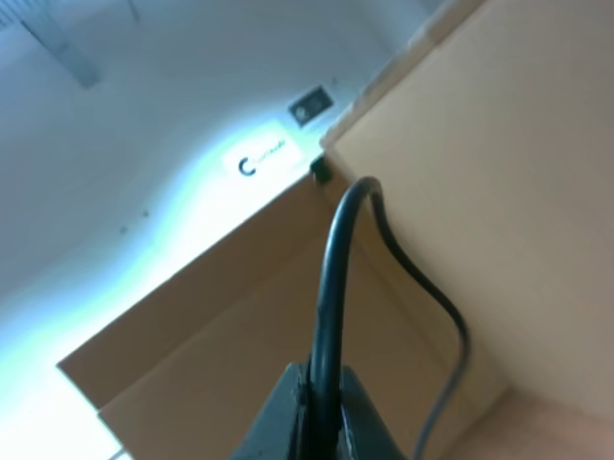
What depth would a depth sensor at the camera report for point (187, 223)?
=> The depth is 1.97 m.
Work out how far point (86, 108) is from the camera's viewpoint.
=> Maybe 1.91 m.
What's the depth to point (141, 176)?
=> Somewhere near 1.94 m.
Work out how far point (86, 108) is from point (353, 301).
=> Approximately 1.56 m.
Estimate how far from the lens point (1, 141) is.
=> 1.83 m, roughly.
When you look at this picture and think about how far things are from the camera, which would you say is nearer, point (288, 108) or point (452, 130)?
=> Point (452, 130) is the nearer one.
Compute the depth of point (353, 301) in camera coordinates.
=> 1.03 m or so.
